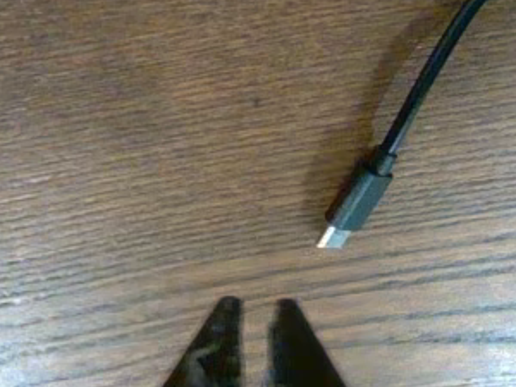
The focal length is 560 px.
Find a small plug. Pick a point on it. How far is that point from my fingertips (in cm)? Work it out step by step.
Where the fingertips would meet: pixel (264, 327), depth ≈ 9.5 cm
Small plug: pixel (358, 198), depth ≈ 13.1 cm
Ahead = object depth - fingertip depth = 13.1 - 9.5 = 3.6 cm
Right of the fingertips ≈ 2.2 cm
Down from the fingertips ≈ -1.8 cm
Total distance = √(ahead² + right² + down²) = √(3.6² + 2.2² + (-1.8)²) = 4.6 cm
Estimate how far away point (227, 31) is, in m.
0.126
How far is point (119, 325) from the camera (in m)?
0.141
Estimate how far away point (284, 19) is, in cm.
12.6
